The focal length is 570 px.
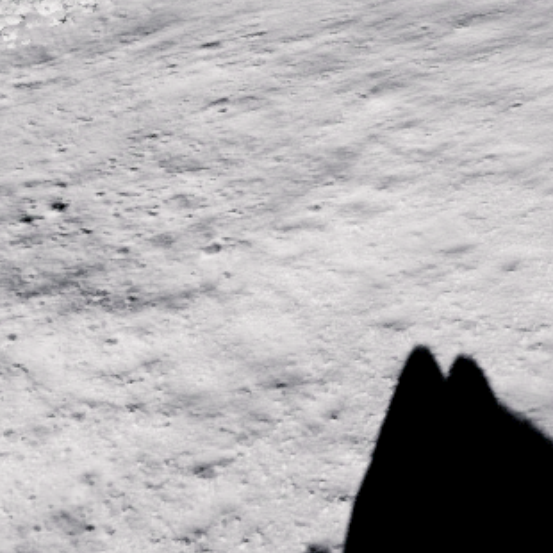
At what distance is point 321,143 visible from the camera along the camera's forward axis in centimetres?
1545

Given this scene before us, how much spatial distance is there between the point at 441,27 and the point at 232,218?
9.39 m

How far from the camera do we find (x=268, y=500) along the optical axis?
9041mm

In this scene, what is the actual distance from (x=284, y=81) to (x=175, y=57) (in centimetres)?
728

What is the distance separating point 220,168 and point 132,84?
9.11 meters

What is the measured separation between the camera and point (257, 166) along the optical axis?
52.3ft

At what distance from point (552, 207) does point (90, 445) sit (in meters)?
9.89

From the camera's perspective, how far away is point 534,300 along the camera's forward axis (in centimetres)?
936

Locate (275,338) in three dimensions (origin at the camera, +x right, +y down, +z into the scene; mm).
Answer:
(41, 1215, 11464)

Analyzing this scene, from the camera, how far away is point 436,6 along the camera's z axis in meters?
18.5

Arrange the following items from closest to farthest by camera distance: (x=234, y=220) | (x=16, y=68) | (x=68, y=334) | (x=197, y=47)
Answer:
(x=68, y=334) → (x=234, y=220) → (x=197, y=47) → (x=16, y=68)

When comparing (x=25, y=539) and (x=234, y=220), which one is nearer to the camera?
(x=25, y=539)

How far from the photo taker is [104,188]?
18003 millimetres

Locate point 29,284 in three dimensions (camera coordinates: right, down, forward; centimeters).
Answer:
(-627, 19, 1568)

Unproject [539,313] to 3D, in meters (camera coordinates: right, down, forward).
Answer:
(4.45, 0.62, 9.16)

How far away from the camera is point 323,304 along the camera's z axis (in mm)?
11565

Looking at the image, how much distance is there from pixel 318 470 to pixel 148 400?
4.02 metres

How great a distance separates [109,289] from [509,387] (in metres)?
9.72

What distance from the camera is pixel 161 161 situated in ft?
58.9

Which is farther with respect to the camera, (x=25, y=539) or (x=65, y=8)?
(x=65, y=8)

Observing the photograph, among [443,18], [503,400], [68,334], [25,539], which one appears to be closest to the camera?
[503,400]

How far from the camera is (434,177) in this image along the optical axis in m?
12.7
